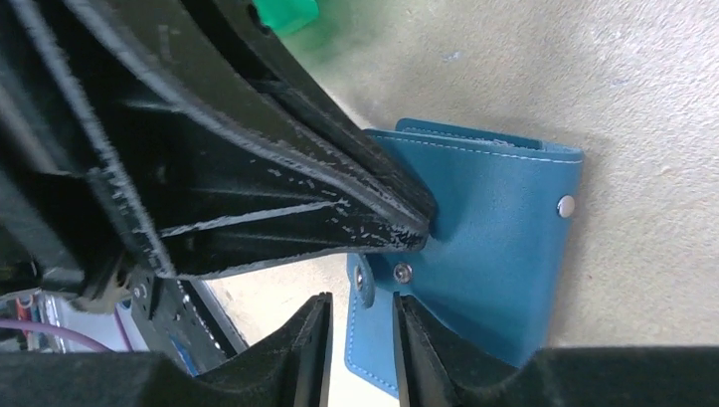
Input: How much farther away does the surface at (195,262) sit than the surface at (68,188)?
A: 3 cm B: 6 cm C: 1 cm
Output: A
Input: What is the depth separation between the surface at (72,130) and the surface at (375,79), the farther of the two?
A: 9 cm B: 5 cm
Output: A
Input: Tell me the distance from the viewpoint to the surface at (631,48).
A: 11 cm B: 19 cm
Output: A
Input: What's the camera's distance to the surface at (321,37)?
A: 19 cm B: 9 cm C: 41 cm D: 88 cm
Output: A
